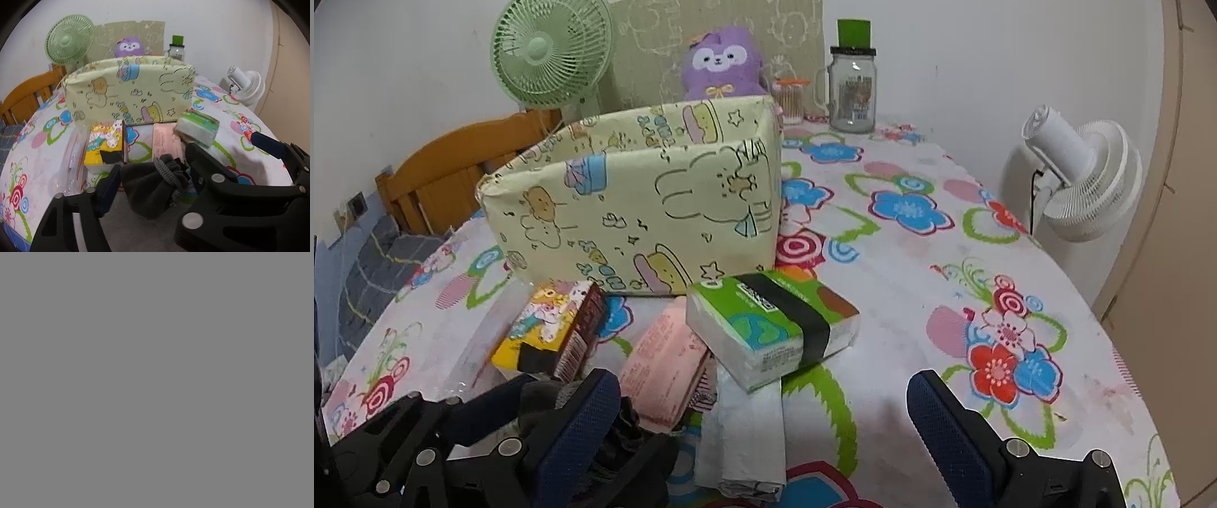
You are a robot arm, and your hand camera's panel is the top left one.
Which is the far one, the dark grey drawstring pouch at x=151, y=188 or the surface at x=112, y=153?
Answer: Farther: the surface at x=112, y=153
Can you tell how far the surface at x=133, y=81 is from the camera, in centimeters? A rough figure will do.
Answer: Somewhere near 14 cm.
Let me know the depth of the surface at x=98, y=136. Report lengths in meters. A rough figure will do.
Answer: The camera is 0.14 m from the surface at x=98, y=136.
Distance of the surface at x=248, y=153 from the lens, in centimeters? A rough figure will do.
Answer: About 16 cm.
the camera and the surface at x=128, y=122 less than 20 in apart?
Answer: yes
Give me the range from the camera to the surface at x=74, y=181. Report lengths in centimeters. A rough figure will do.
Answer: It's 10 cm away.
